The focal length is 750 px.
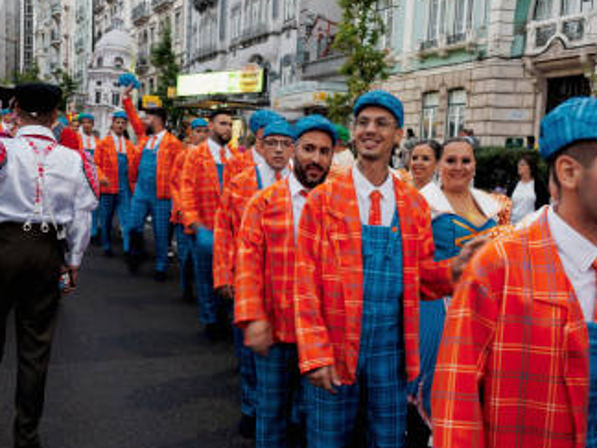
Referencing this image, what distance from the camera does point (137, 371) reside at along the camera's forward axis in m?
5.75

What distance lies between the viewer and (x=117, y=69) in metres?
40.9

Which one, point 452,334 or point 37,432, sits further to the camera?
point 37,432

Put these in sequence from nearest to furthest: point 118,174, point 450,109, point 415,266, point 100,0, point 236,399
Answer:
point 415,266, point 236,399, point 118,174, point 450,109, point 100,0

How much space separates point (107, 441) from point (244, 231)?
1.81 meters

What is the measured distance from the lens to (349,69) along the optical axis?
1971 centimetres

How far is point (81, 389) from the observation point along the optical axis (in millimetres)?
5261

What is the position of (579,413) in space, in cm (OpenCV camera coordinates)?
(71, 48, 189)

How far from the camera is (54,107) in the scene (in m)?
4.21

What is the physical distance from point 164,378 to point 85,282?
12.9ft

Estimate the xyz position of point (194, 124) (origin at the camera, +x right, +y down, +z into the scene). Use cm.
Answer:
(-134, -127, 973)

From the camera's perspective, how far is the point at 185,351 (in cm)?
640

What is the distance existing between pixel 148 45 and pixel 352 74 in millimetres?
37409

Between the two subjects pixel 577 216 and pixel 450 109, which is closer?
pixel 577 216

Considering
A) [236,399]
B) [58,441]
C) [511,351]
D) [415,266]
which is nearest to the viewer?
[511,351]

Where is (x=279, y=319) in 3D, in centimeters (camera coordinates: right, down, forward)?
(-9, 43, 334)

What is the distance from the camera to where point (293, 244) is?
3.27 meters

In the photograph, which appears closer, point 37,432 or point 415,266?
point 415,266

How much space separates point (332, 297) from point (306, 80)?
29.3 metres

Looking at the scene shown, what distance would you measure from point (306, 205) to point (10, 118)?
9005mm

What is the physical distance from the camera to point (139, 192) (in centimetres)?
1005

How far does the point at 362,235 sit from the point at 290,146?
2.85 m

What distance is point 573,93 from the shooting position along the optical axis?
20.5 m
